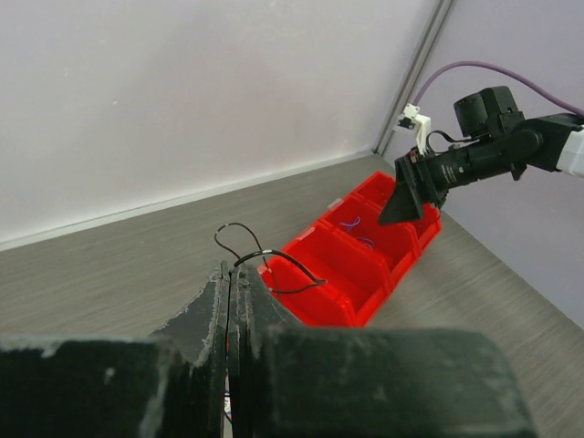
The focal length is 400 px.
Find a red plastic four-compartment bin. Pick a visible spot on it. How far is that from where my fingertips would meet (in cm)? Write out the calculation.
Where the fingertips would meet: pixel (234, 269), depth ~ 14.9 cm
Red plastic four-compartment bin: pixel (357, 253), depth ~ 69.7 cm
Ahead = object depth - fingertip depth = 69.7 - 14.9 = 54.8 cm
Right of the fingertips ~ 20.6 cm
Down from the fingertips ~ 4.0 cm
Total distance = sqrt(ahead**2 + right**2 + down**2) = sqrt(54.8**2 + 20.6**2 + 4.0**2) = 58.7 cm
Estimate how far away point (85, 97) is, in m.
0.620
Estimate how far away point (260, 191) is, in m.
0.895
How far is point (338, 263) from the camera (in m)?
0.737
